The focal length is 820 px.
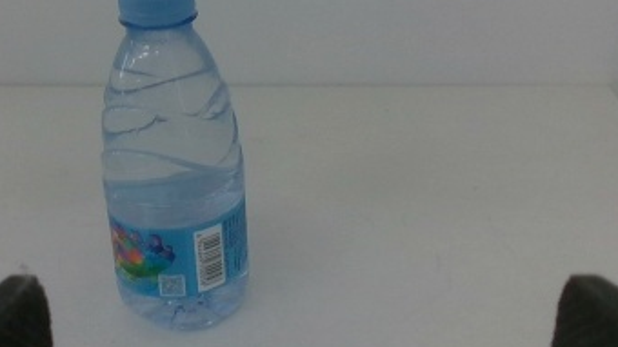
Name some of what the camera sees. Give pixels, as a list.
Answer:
- water bottle [175,155]

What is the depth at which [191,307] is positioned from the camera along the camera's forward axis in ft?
1.265

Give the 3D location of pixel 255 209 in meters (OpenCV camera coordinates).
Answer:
(-0.032, 0.022, 0.490)

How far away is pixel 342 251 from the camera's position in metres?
0.453

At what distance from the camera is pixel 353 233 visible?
470 mm

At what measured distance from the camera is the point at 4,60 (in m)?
0.636

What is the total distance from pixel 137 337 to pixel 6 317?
0.984 ft

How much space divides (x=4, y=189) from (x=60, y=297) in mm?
124

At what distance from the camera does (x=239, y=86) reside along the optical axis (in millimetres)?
648

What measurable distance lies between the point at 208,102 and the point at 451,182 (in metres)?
0.216

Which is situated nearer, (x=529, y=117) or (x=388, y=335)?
(x=388, y=335)

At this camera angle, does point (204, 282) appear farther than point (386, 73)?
No

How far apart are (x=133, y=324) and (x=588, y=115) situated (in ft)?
1.216

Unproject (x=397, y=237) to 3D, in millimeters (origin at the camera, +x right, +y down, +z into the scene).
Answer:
(49, 35, 466)

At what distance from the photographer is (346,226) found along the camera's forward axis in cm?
47.5

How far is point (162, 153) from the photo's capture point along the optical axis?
0.349m

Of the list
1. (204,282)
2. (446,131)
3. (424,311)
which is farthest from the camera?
(446,131)

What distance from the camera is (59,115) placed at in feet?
1.971
